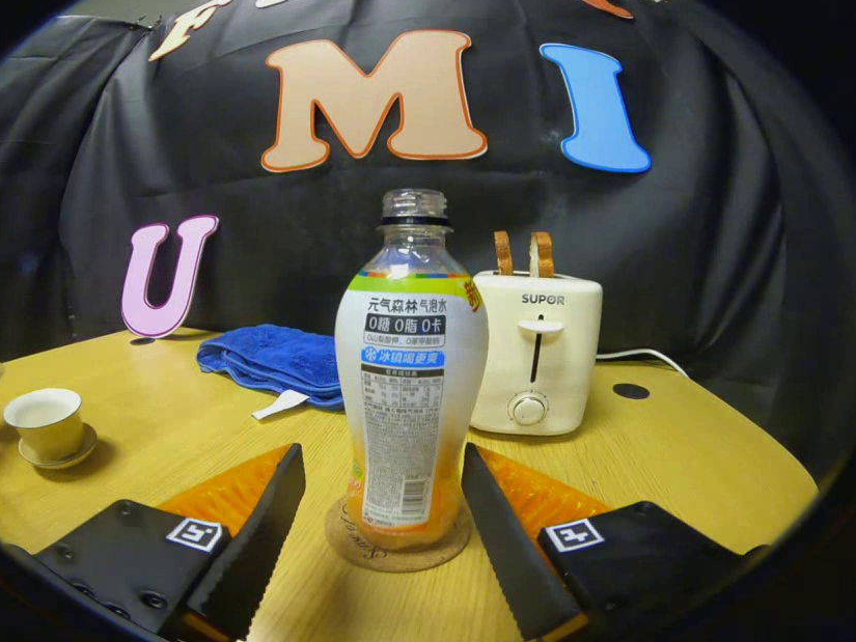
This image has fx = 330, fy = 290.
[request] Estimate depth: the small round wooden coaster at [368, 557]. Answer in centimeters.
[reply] 14.4 centimeters.
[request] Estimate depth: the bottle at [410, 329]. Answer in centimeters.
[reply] 11.0 centimeters.
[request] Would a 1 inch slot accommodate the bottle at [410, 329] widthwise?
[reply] No.
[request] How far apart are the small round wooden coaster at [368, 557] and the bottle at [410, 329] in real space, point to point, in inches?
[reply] 6.4 inches.
